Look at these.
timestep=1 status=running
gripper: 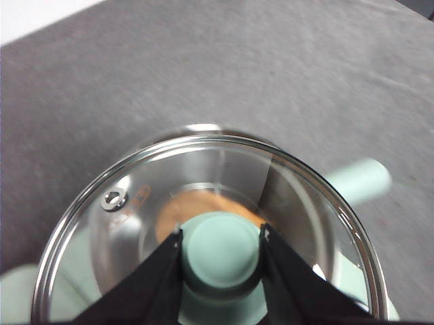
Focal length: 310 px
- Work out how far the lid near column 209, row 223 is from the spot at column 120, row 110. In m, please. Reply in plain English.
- I get 0.333 metres.
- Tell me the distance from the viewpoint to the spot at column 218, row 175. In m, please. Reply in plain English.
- 0.185 metres or so.
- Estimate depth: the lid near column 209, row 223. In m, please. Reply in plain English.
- About 0.110 metres from the camera.
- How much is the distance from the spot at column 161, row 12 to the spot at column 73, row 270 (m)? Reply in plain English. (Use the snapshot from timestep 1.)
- Roughly 0.477 metres.
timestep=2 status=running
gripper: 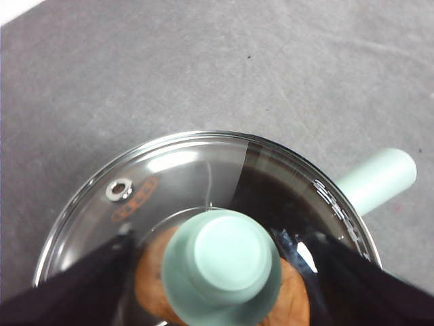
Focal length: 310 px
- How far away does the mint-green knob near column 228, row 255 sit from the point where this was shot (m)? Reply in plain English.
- Looks like 0.105 metres.
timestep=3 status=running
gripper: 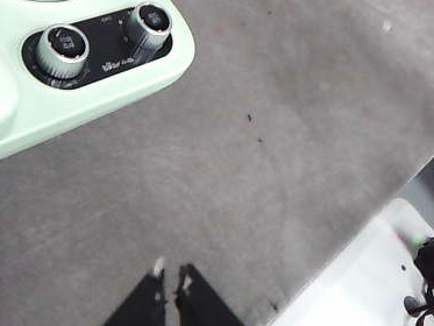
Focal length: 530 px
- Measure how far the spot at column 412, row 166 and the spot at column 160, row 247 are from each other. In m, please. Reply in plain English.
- Estimated: 0.353 metres.
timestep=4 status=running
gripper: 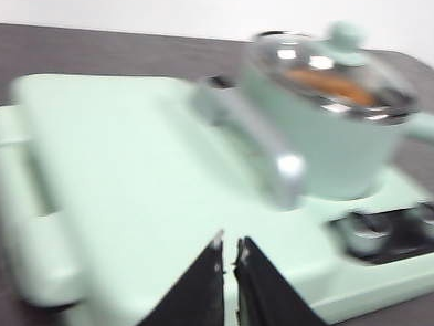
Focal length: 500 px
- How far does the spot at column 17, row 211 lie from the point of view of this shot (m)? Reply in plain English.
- 0.304 metres from the camera.
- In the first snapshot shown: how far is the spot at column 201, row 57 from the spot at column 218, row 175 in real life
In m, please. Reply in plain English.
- ~0.336 metres
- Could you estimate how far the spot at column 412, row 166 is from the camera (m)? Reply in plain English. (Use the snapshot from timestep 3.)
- Around 0.629 metres.
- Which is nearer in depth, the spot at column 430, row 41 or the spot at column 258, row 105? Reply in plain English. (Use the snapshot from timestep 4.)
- Should be the spot at column 258, row 105.
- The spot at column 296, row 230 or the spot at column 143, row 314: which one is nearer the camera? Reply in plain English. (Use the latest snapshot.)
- The spot at column 143, row 314 is nearer.
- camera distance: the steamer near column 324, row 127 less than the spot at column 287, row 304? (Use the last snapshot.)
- Nope
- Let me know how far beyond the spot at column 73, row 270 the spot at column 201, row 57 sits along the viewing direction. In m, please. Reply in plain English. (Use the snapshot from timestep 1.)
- Close to 0.326 metres.
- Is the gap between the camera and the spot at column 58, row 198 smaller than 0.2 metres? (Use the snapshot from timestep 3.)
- Nope
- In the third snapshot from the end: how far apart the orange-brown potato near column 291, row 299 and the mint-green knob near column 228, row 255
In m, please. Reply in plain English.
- I'd say 0.063 metres.
